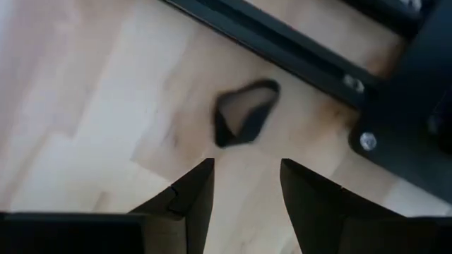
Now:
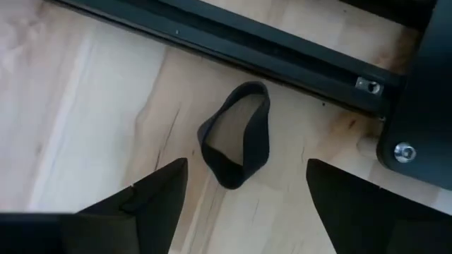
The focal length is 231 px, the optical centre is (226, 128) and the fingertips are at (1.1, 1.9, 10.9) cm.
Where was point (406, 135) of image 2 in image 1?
[373, 128]
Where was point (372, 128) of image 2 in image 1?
[352, 120]
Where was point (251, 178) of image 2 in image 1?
[247, 144]
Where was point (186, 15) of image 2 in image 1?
[224, 6]
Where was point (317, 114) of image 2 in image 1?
[309, 100]
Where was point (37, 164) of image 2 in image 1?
[86, 102]
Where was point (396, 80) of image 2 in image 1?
[376, 84]
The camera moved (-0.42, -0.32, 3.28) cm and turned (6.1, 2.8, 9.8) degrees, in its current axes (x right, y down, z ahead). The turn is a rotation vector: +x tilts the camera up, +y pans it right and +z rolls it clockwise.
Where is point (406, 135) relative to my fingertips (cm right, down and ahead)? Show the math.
In image 1: (373, 128)
Lens distortion: small
With the camera's turn undone = (373, 128) rotated by (-6.1, -2.8, -9.8) degrees = (358, 129)
Disparity in x = 358 − 406 = -48 px
Pixels from centre = 358 − 226 = 132 px
Depth = (focal length × move right − pixels from centre × move ahead) ÷ disparity = (231 × (-0.42) − 132 × 3.28) ÷ (-48) = (-97.02 − 432.96) ÷ (-48) = -529.98 ÷ (-48) = 11.0 cm
Right of the camera = (x − centre x) × depth ÷ focal length = (406 − 226) × 11.0 ÷ 231 = 8.6 cm
Down from the camera = (y − centre y) × depth ÷ focal length = (135 − 128) × 11.0 ÷ 231 = 0.3 cm
From the fingertips = (right, down, depth) − fingertips = (8.6, 0.3, 11.0) − (1.1, 1.9, 10.9) = (7.5, -1.6, 0.1) cm
Between the fingers? no
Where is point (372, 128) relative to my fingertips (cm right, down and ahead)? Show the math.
In image 1: (352, 120)
Lens distortion: small
With the camera's turn undone = (352, 120) rotated by (-6.1, -2.8, -9.8) degrees = (336, 125)
Disparity in x = 336 − 372 = -36 px
Pixels from centre = 336 − 226 = 110 px
Depth = (focal length × move right − pixels from centre × move ahead) ÷ disparity = (231 × (-0.42) − 110 × 3.28) ÷ (-36) = (-97.02 − 360.8) ÷ (-36) = -457.82 ÷ (-36) = 12.7 cm
Right of the camera = (x − centre x) × depth ÷ focal length = (372 − 226) × 12.7 ÷ 231 = 8.0 cm
Down from the camera = (y − centre y) × depth ÷ focal length = (128 − 128) × 12.7 ÷ 231 = 0.0 cm
From the fingertips = (right, down, depth) − fingertips = (8.0, 0.0, 12.7) − (1.1, 1.9, 10.9) = (6.9, -1.9, 1.8) cm
Between the fingers? no
